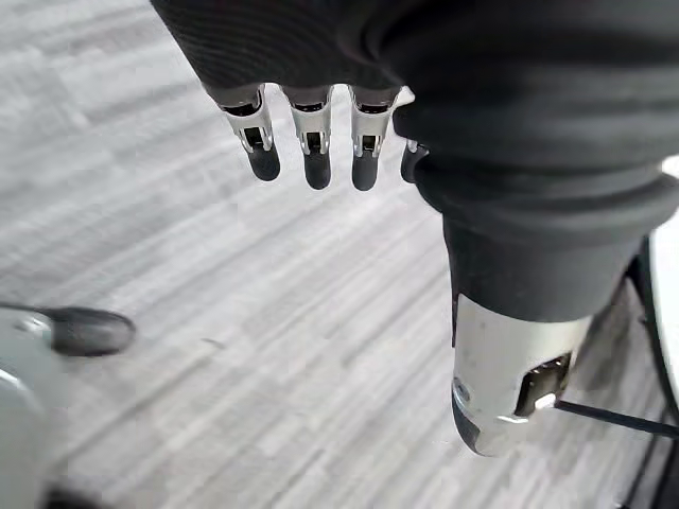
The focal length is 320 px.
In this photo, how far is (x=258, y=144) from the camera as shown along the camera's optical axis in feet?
0.51

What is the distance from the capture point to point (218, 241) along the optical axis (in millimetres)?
561

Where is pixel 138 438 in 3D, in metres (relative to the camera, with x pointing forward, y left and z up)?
(0.479, 0.316, -0.262)

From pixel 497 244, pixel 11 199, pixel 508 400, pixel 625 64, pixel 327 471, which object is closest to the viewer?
pixel 625 64

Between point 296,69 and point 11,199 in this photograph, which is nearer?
point 296,69

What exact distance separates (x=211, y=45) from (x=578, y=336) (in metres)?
0.11

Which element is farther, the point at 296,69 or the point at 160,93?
the point at 160,93

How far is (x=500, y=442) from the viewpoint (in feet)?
0.30

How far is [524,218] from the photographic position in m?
0.05

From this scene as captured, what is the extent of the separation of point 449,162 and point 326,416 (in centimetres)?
65.4

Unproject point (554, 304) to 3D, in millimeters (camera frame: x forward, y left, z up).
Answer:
(61, -39, -8)

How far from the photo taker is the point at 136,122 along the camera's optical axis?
0.52 meters

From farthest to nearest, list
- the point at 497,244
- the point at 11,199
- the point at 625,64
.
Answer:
1. the point at 11,199
2. the point at 497,244
3. the point at 625,64

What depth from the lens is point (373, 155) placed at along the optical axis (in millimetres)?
173

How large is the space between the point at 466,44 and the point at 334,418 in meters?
0.68

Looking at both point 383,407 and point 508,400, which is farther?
point 383,407

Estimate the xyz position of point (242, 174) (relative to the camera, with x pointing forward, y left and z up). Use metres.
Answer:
(0.592, 0.198, 0.166)

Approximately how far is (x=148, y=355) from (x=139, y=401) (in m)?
0.07

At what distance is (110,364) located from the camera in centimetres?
46.9

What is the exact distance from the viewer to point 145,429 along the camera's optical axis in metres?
0.48

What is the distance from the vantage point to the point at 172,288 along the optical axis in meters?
0.52

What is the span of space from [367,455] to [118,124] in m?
0.76

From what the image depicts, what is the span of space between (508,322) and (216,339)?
55.6 cm
